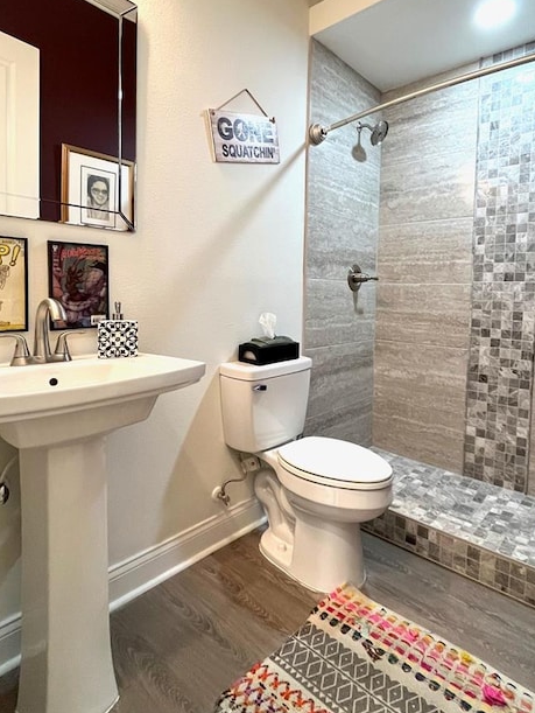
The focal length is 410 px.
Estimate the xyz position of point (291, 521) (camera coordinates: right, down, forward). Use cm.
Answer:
(11, 65, 174)

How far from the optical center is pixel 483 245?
2.01 meters

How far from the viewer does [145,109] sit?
1301mm

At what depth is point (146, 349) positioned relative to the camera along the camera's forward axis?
143 centimetres

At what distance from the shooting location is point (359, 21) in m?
1.66

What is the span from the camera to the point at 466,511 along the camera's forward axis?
1.84 m

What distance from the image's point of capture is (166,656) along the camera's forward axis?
1301 millimetres

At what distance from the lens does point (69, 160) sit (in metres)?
1.17

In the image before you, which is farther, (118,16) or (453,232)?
(453,232)

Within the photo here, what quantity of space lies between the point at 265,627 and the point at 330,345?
124cm

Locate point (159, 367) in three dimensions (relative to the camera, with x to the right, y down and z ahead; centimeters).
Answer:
(-30, 2, 116)

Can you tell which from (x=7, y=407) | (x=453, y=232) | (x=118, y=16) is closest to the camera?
(x=7, y=407)

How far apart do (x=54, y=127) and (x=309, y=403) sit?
1.52 meters

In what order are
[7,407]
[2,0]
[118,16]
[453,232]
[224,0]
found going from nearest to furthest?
[7,407]
[2,0]
[118,16]
[224,0]
[453,232]

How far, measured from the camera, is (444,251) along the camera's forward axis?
2160 mm

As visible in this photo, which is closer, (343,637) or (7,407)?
(7,407)

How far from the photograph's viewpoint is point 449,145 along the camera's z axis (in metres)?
2.06

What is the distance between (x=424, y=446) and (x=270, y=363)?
1.22 meters

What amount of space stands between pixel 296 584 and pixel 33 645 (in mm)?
847

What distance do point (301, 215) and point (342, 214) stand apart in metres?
0.34

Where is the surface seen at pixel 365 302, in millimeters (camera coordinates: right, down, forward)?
(586, -331, 2376)

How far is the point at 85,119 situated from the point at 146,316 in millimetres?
628

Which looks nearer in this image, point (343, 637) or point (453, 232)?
point (343, 637)
